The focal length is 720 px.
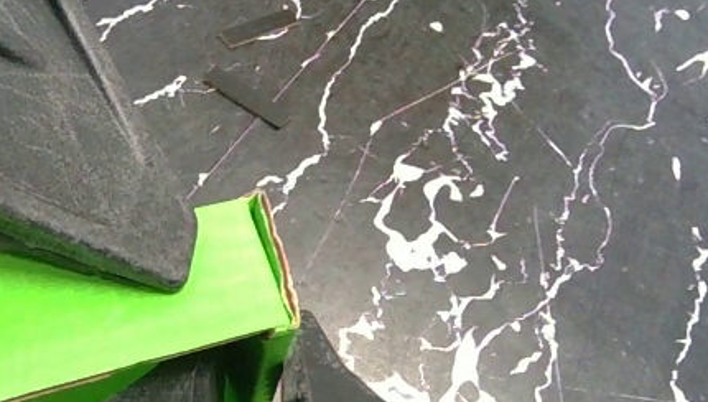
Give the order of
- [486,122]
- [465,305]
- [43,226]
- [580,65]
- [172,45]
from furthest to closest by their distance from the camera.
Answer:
1. [580,65]
2. [486,122]
3. [172,45]
4. [465,305]
5. [43,226]

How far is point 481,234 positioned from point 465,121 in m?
0.046

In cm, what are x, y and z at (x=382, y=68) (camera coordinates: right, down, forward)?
(0.9, -4.6, 25.7)

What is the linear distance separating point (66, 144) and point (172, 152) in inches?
4.60

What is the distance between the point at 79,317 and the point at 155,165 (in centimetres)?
2.5

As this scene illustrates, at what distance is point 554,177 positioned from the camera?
0.825 feet

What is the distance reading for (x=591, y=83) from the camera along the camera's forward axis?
0.937ft

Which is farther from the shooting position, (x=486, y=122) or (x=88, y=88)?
(x=486, y=122)

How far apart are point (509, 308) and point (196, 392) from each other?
133mm

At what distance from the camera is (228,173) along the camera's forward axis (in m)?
0.212

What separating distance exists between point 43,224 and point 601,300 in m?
0.183

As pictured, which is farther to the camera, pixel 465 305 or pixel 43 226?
pixel 465 305

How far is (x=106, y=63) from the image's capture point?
0.105 metres

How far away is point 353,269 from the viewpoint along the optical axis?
0.677 ft

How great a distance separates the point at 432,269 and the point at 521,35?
0.121 m

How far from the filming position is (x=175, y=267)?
0.101 meters

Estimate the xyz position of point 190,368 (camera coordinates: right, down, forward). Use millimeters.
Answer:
(-25, 25, 104)

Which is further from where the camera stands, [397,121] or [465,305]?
[397,121]

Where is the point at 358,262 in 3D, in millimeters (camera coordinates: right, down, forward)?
(1, 18, 208)

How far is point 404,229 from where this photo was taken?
0.220 meters

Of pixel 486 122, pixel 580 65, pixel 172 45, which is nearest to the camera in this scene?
pixel 172 45

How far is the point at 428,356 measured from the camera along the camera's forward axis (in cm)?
19.8

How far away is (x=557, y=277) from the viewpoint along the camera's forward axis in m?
0.227
